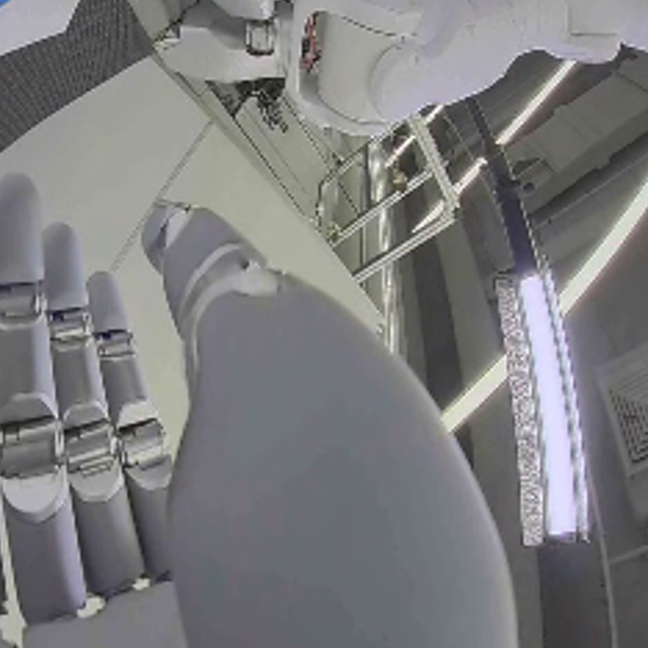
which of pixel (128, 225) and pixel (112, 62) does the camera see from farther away It's pixel (128, 225).
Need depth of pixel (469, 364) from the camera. I'd say 93 inches.
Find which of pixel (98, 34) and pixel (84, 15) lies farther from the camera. Pixel (98, 34), it's more distant.
